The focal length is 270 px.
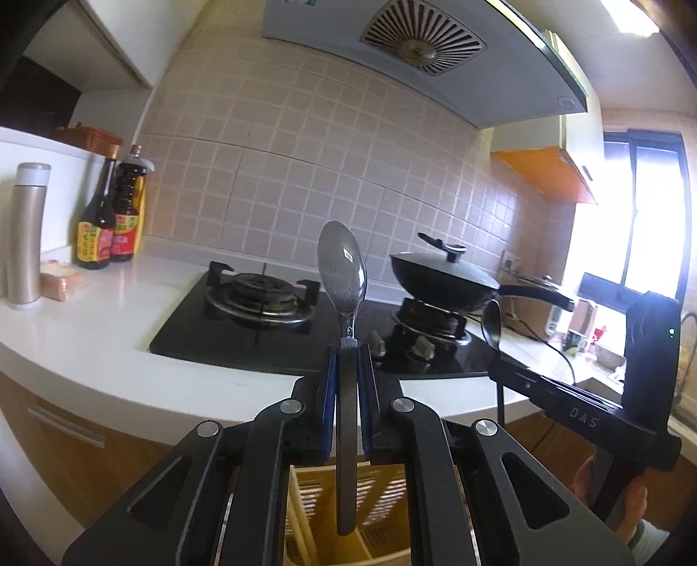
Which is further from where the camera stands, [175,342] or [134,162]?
[134,162]

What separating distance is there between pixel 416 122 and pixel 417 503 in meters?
1.00

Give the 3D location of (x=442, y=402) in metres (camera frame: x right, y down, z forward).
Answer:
(0.130, 0.155, 0.329)

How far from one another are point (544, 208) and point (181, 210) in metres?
1.62

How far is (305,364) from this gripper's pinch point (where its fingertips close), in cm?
22.6

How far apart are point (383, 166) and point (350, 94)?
27.1 centimetres

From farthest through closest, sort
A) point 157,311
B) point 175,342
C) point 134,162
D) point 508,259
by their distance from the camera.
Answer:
point 508,259, point 134,162, point 157,311, point 175,342

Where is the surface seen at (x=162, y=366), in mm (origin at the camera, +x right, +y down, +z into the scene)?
(-203, 85, 232)

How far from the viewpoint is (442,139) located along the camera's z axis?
83.4cm

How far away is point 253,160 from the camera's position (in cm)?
67.2

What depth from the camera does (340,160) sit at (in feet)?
2.46

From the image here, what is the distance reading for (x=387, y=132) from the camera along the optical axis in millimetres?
768

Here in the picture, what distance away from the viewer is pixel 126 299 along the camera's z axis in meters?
0.33

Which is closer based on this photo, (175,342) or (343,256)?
(343,256)

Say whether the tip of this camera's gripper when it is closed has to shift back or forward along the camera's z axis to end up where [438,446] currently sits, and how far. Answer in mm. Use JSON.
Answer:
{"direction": "back", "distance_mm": 70}

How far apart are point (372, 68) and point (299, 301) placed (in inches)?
31.82

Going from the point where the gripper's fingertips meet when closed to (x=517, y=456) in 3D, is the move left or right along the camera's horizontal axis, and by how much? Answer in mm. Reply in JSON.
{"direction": "right", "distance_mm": 47}

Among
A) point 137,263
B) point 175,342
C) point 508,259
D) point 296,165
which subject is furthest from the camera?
point 508,259

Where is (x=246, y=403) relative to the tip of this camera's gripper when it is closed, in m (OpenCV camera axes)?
(-0.099, 0.078, 0.102)

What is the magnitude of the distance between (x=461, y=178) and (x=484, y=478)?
105.4 centimetres

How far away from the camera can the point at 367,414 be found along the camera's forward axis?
0.08 meters

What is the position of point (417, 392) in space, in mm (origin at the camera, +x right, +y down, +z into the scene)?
(96, 143, 342)

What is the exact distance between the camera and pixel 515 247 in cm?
109.2

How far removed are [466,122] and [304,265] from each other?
85.1 centimetres

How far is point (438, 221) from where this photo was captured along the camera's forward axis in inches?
36.13

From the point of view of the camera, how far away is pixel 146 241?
2.013 ft

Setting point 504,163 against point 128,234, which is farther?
point 504,163
